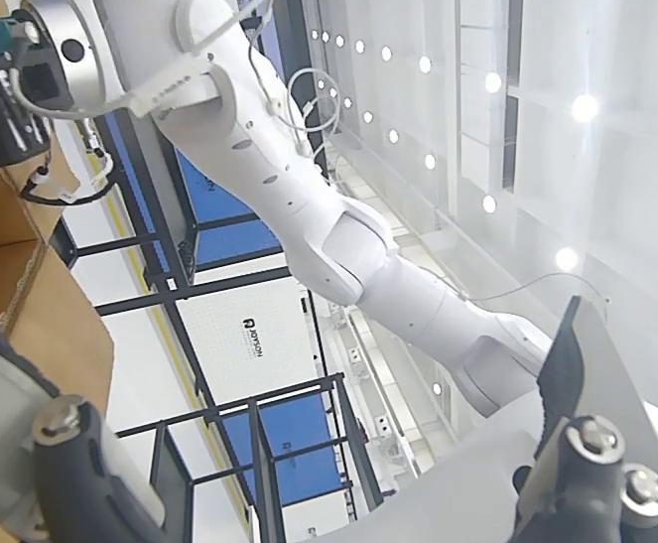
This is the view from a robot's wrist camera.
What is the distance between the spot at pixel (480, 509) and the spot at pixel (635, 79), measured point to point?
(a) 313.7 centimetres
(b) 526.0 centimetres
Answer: b
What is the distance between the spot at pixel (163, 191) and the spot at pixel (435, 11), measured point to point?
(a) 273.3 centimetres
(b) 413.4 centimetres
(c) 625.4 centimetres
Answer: c
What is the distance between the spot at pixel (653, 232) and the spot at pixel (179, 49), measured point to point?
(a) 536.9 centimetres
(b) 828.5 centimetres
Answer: a
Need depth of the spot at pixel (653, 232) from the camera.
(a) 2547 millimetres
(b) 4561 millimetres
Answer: b
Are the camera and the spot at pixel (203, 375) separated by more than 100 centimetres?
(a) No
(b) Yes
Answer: b
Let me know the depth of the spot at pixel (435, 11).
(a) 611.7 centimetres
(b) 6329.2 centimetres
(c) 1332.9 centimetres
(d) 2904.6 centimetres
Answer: a
